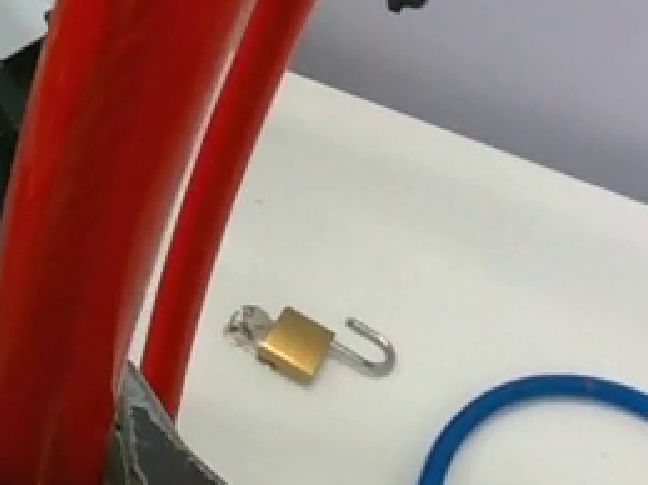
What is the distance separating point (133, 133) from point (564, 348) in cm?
60.5

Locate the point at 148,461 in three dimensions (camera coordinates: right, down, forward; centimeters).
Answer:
(-1.7, 2.1, 10.2)

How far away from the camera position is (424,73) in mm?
806

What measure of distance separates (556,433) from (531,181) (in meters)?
0.208

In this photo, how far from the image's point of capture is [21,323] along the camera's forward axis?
0.316 ft

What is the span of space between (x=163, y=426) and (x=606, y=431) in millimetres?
554

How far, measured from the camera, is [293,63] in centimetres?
81.8

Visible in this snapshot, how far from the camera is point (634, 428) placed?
0.644 meters

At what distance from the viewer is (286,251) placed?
0.649m

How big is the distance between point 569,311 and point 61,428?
2.015 ft

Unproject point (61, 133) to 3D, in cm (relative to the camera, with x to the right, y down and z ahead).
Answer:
(-2.2, -0.9, 8.7)

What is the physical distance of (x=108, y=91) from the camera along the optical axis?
0.278 feet

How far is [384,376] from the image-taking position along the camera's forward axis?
607 millimetres

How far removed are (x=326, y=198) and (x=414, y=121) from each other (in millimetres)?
118

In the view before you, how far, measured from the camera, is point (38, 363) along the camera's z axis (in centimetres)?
9.8

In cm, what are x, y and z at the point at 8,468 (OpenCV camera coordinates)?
(-3.1, 2.3, 10.4)

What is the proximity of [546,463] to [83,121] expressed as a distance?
0.548 metres

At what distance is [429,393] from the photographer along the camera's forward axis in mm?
610
